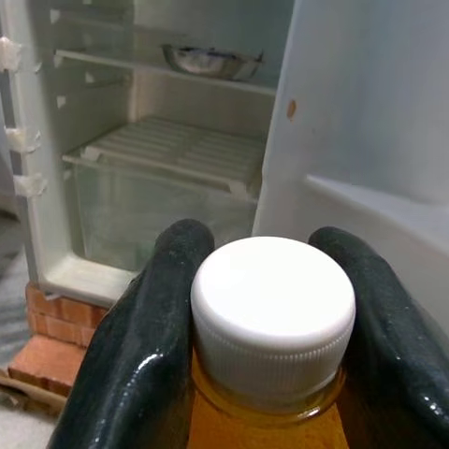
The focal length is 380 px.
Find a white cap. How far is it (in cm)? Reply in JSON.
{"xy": [272, 299], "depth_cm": 6.3}
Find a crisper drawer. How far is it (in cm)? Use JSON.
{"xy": [114, 189], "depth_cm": 69.4}
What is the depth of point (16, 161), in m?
0.598
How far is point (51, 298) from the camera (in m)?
0.761
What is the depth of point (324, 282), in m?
0.066
